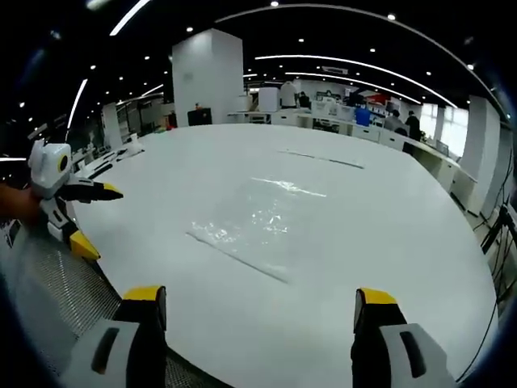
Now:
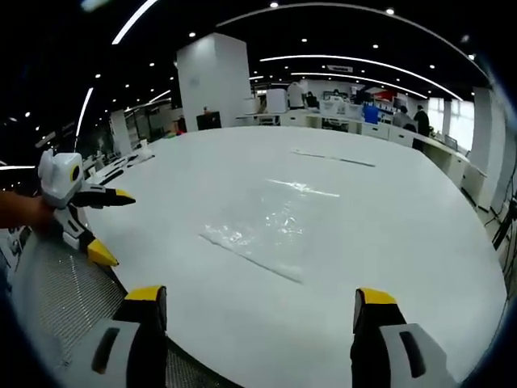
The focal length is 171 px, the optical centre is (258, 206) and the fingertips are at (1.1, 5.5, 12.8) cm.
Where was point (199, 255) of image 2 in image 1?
[185, 252]
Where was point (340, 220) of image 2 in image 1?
[328, 220]
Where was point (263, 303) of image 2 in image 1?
[250, 302]
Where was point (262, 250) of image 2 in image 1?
[248, 249]
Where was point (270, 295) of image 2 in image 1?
[256, 294]
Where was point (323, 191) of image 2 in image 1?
[311, 190]
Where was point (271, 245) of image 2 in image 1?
[257, 244]
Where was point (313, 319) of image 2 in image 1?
[303, 320]
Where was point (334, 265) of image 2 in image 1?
[321, 265]
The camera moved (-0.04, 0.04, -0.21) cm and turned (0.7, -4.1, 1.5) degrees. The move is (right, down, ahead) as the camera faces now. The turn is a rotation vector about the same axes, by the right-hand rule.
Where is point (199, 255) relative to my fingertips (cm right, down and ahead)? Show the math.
In image 1: (185, 252)
Lens distortion: small
Without the rotation = (185, 252) rotated by (-0.7, 4.1, -1.5) degrees = (200, 255)
Parallax in x = 200 - 199 = 1 px, too small to triangulate
Depth: about 22.2 cm
Right of the camera: about -8.4 cm
Down from the camera: about 6.9 cm
Offset = (right, down, depth) - fingertips = (-8.4, 6.9, 22.2) - (1.1, 5.5, 12.8) = (-9.5, 1.4, 9.4) cm
Would the fingertips close on that exact spot? no
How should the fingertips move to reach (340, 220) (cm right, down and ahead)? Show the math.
In image 1: (328, 220)
Lens distortion: small
Without the rotation = (328, 220) rotated by (-0.7, 4.1, -1.5) degrees = (343, 221)
Parallax in x = 343 - 340 = 3 px, too small to triangulate
Depth: about 25.8 cm
Right of the camera: about 13.4 cm
Down from the camera: about 2.2 cm
Offset = (right, down, depth) - fingertips = (13.4, 2.2, 25.8) - (1.1, 5.5, 12.8) = (12.3, -3.3, 13.0) cm
Would the fingertips close on that exact spot? no
